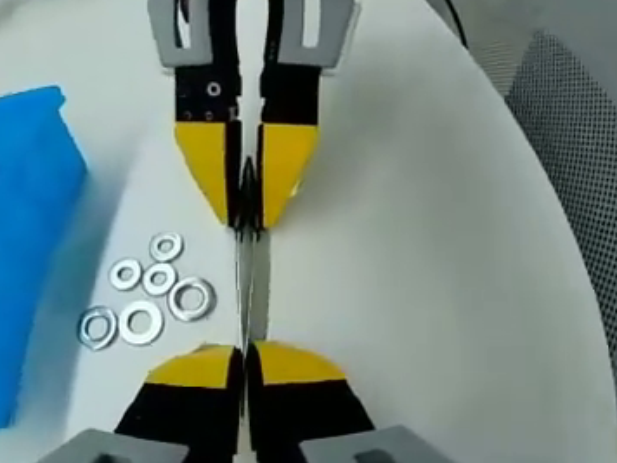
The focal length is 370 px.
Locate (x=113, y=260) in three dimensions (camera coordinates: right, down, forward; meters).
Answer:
(-0.087, 0.016, 0.149)

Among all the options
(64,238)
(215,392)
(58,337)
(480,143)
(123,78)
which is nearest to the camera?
(215,392)

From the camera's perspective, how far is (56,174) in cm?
14.7

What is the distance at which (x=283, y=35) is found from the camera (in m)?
0.117

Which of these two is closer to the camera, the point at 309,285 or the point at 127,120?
the point at 309,285

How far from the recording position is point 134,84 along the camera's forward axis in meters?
0.226

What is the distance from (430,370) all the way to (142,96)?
232 mm

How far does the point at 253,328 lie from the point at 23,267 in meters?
0.103

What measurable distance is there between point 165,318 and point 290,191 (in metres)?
0.071

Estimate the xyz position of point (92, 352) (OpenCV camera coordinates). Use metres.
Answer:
(-0.084, 0.053, 0.125)

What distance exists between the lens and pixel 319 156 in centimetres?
18.5

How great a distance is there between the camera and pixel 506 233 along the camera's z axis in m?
0.159

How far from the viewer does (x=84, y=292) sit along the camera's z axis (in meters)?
0.139

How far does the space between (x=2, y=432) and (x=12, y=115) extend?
0.167m

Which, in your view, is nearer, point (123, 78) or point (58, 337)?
point (58, 337)

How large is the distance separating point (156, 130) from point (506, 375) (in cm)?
22.0

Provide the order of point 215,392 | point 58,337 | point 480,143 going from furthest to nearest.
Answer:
point 480,143 → point 58,337 → point 215,392

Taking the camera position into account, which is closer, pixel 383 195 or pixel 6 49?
pixel 383 195

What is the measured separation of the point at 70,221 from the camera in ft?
0.523

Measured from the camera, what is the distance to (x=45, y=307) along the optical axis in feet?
0.436

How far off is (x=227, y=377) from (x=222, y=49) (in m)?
0.114

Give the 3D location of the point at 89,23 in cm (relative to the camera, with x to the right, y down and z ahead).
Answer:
(-23.8, -22.9, 30.4)

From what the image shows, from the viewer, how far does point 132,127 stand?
7.84 inches
